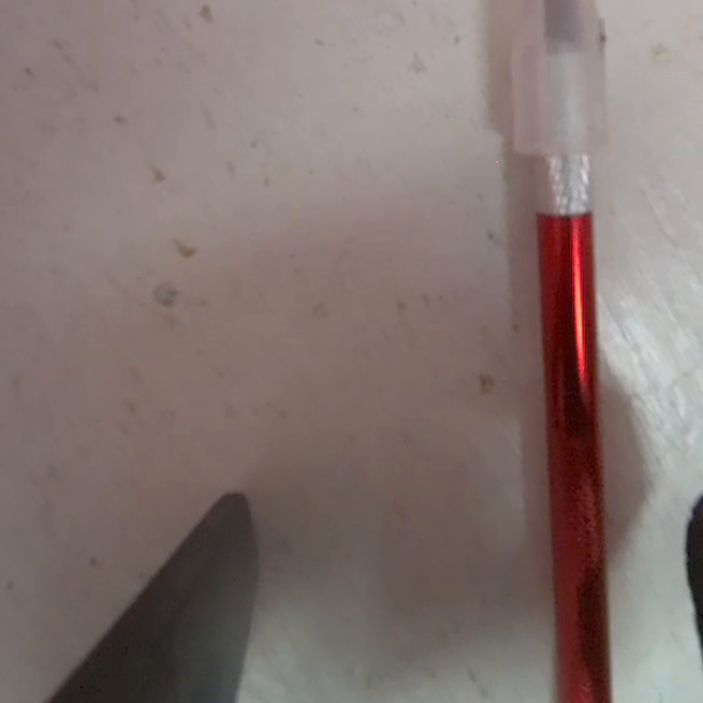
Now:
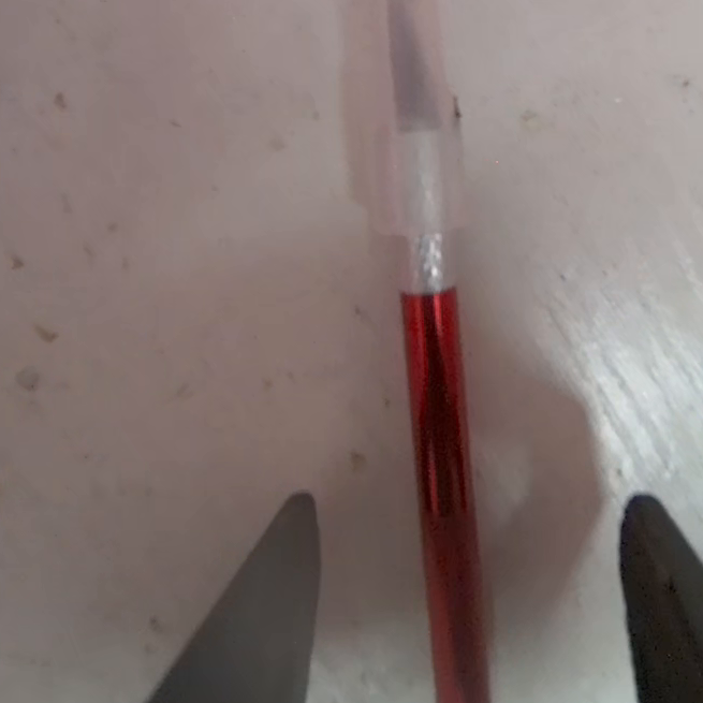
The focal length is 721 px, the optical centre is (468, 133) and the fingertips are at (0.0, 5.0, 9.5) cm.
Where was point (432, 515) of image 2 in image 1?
[560, 435]
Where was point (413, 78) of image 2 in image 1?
[561, 0]
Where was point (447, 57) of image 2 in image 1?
out of view
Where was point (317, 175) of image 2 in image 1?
[455, 99]
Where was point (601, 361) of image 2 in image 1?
out of view
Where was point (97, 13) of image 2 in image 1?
out of view
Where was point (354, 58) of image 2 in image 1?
out of view
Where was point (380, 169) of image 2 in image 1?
[525, 89]
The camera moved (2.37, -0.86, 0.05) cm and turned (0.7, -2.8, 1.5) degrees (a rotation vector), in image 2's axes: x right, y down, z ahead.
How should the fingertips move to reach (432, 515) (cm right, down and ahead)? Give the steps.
Match in image 1: (560, 435)
Lens distortion: small
With the camera's turn undone = (560, 435) rotated by (-0.7, 2.8, -1.5) degrees = (605, 445)
Disparity in x = 605 − 432 = 173 px
Pixels from centre = 605 − 468 = 137 px
Depth = (focal length × move right − pixels from centre × move ahead) ÷ disparity = (721 × 2.37 − 137 × 0.05) ÷ 173 = (1708.77 − 6.85) ÷ 173 = 1701.92 ÷ 173 = 9.8 cm
Right of the camera ≈ -0.5 cm
Down from the camera ≈ 4.9 cm
Offset = (right, down, depth) − fingertips = (-0.5, 4.9, 9.8) − (0.0, 5.0, 9.5) = (-0.5, -0.1, 0.3) cm
Would the fingertips close on that exact spot? yes
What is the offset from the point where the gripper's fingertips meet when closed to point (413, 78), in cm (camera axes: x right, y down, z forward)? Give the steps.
Match in image 1: (561, 0)
Lens distortion: small
With the camera's turn undone = (561, 0) rotated by (-0.7, 2.8, -1.5) degrees = (593, 5)
Disparity in x = 593 − 413 = 180 px
Pixels from centre = 593 − 468 = 125 px
Depth = (focal length × move right − pixels from centre × move ahead) ÷ disparity = (721 × 2.37 − 125 × 0.05) ÷ 180 = (1708.77 − 6.25) ÷ 180 = 1702.52 ÷ 180 = 9.5 cm
Right of the camera = (x − centre x) × depth ÷ focal length = (413 − 468) × 9.5 ÷ 721 = -0.7 cm
Down from the camera = (y − centre y) × depth ÷ focal length = (78 − 133) × 9.5 ÷ 721 = -0.7 cm
Offset = (right, down, depth) − fingertips = (-0.7, -0.7, 9.5) − (0.0, 5.0, 9.5) = (-0.7, -5.7, 0.0) cm
Would the fingertips close on that exact spot? no
